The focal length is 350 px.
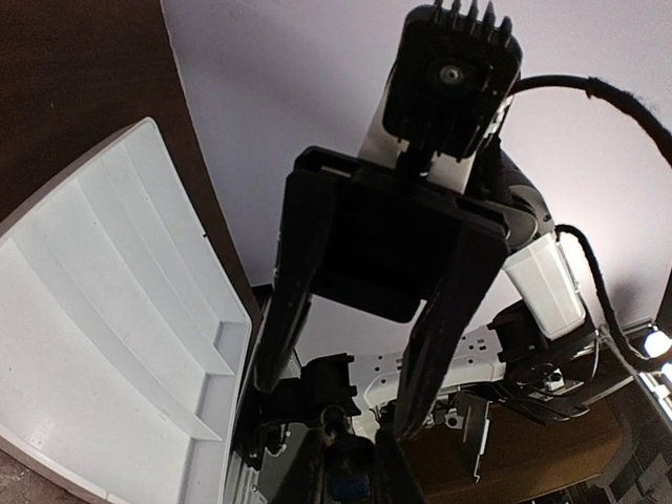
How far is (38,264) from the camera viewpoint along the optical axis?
6.27 inches

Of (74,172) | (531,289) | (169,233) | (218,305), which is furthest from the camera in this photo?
(218,305)

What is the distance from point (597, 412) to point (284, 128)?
316.6 cm

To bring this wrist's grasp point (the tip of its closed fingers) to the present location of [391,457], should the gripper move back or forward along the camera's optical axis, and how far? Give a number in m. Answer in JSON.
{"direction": "back", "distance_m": 0.017}

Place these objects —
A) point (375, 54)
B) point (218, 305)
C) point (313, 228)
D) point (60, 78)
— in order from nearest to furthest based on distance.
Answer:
point (313, 228) < point (60, 78) < point (218, 305) < point (375, 54)

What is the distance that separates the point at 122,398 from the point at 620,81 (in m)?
0.791

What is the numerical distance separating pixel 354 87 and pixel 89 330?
17.21 inches

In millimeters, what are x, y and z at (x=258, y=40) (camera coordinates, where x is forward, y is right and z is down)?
(429, -124, -317)

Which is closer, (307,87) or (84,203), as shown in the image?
(84,203)

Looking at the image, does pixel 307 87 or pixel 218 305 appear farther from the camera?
pixel 307 87

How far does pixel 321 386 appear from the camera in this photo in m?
0.426

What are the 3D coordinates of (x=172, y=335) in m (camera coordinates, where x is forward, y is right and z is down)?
(0.313, -0.168, 0.071)

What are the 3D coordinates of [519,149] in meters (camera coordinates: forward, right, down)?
(0.495, 0.275, -0.178)

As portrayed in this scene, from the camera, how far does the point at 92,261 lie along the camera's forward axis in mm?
222

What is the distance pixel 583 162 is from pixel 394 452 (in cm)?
61.5

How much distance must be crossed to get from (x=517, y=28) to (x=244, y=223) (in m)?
0.528

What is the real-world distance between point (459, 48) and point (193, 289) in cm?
36.3

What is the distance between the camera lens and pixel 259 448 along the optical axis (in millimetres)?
420

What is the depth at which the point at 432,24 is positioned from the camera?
79mm

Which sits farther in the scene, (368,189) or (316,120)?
(316,120)

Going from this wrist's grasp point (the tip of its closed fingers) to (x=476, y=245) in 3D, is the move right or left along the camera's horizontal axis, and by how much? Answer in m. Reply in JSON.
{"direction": "right", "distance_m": 0.047}

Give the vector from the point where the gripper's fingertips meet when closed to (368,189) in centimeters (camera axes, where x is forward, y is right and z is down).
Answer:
(4.1, 0.8, -8.1)

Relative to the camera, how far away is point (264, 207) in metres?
0.541

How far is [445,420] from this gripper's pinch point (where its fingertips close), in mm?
883

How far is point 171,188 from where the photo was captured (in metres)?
0.307

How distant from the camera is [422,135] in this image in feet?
0.366

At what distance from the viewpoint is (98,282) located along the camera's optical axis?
0.737ft
